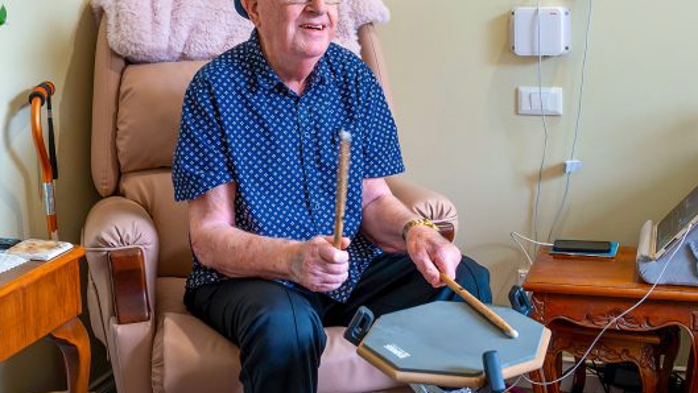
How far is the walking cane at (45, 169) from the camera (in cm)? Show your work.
Opposite edges: (43, 81), (48, 237)
Actual span across the line of sight ≈ 34.1 cm
Span in pixels = √((48 - 43)² + (237 - 81)²) = 156 px
Focal length ≈ 980 px
Depth = focal length · actual span / span in pixels = 980 · 34.1 / 156 = 214.2 cm
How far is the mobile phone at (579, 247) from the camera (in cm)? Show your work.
Opposite edges: (551, 246), (615, 249)
Actual span across the line of sight ≈ 15.6 cm
Span in pixels = √((615 - 551)² + (249 - 246)²) = 64 px
Depth = focal length · actual span / span in pixels = 980 · 15.6 / 64 = 238.9 cm
